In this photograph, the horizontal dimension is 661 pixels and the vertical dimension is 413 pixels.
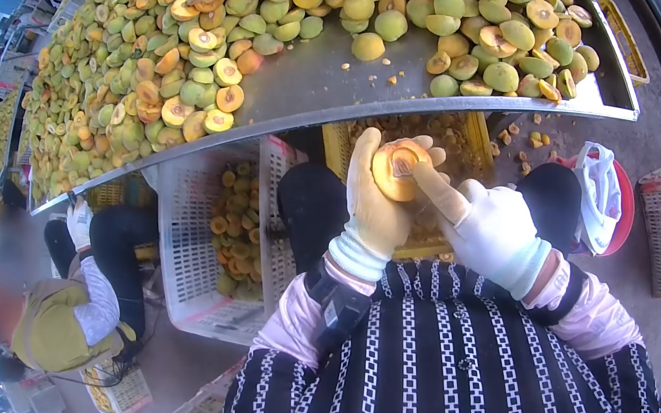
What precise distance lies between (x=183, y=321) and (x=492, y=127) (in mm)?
1000

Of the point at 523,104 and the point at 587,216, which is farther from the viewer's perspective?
the point at 587,216

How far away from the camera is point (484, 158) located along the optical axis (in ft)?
1.82

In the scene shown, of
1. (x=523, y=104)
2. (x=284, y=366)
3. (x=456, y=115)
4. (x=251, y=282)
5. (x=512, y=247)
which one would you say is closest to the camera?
(x=512, y=247)

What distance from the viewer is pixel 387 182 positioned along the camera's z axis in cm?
27.7

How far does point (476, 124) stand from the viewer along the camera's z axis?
0.57m

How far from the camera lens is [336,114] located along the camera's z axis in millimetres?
443

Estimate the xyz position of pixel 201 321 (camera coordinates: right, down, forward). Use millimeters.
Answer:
(-389, 324, 742)

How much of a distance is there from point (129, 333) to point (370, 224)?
0.95 metres

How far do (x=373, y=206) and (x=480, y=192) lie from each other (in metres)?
0.10

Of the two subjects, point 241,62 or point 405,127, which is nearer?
point 241,62

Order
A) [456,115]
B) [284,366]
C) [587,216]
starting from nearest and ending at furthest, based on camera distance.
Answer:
[284,366], [587,216], [456,115]

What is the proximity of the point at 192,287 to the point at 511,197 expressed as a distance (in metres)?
0.91

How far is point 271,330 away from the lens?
0.30 meters

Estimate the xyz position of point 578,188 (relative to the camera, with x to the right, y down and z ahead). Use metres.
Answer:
(0.429, -0.043, 0.370)

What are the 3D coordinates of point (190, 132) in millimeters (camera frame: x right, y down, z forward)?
(-285, -152, 523)

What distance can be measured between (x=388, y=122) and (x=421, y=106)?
17.24 inches

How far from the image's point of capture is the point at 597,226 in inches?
16.66

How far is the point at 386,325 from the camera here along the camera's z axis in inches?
9.84

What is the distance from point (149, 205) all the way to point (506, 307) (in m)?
1.19

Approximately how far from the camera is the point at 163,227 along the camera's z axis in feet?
2.43

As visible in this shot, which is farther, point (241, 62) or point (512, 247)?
point (241, 62)

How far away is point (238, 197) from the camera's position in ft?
3.09
